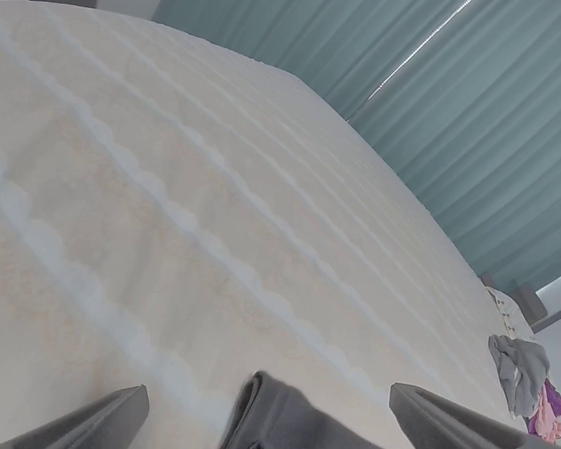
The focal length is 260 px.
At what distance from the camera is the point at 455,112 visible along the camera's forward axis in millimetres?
1277

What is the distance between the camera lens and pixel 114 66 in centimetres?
23.0

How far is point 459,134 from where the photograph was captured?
1311mm

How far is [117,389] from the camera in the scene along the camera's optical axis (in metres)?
0.08

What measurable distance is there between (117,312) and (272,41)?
182.2cm

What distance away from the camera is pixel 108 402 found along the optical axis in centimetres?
6.1

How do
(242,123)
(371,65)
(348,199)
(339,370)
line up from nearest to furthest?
(339,370) < (242,123) < (348,199) < (371,65)

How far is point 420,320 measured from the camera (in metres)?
0.30

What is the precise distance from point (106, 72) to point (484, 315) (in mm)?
1065

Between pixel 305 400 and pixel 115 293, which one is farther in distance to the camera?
pixel 305 400

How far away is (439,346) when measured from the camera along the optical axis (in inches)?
11.63

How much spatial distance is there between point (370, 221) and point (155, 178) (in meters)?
0.33

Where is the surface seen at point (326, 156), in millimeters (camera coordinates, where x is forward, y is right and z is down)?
(475, 82, -124)

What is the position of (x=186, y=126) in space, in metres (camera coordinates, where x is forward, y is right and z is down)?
(0.235, -0.087, -0.094)

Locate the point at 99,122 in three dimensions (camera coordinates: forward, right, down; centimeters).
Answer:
(16.4, -13.0, -7.8)

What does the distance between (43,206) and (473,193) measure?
71.40 inches

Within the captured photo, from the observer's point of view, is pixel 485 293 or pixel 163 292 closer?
pixel 163 292

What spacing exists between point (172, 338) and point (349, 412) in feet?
0.40

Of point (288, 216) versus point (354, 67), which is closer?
point (288, 216)

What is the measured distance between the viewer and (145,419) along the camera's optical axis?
7.7 centimetres

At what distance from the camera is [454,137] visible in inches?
52.32

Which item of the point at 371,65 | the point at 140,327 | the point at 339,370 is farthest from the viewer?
the point at 371,65

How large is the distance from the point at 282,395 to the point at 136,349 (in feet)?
0.25
